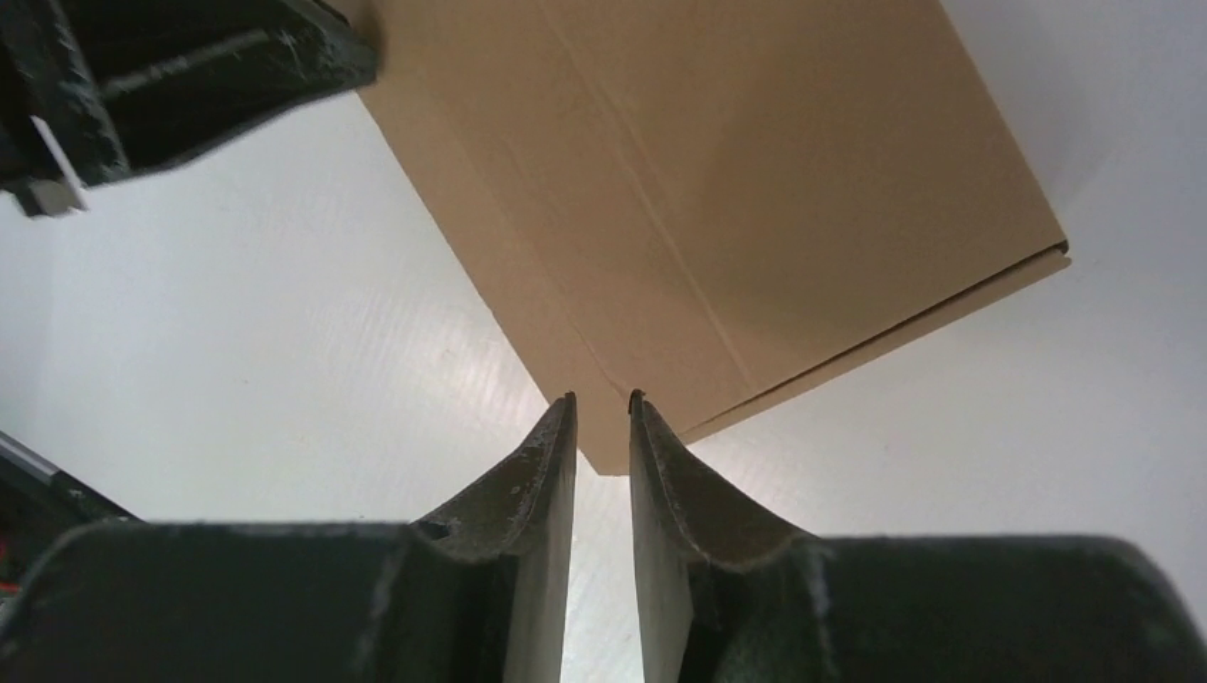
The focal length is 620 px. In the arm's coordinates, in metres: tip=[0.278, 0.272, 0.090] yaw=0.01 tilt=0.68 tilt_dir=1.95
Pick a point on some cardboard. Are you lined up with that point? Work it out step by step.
Cardboard: at (726, 185)
Spot straight below the gripper: (650, 351)
Offset right in the picture ≈ 0.023 m
Offset up in the picture ≈ 0.053 m
Picture right, in the arm's axes = (cos(yaw), sin(yaw)) = (cos(0.01), sin(0.01)) = (1.000, 0.010)
Picture up, in the arm's axes = (-sin(yaw), cos(yaw)) = (-0.010, 1.000)
Move = offset right × picture right + offset up × picture up = 0.023 × (1.000, 0.010) + 0.053 × (-0.010, 1.000) = (0.022, 0.053) m
New position = tip + move = (0.278, 0.272) + (0.022, 0.053) = (0.300, 0.325) m
Distance to move = √(0.022² + 0.053²) = 0.057 m
Lined up (within 0.02 m)? 0.057 ≥ 0.02, so no
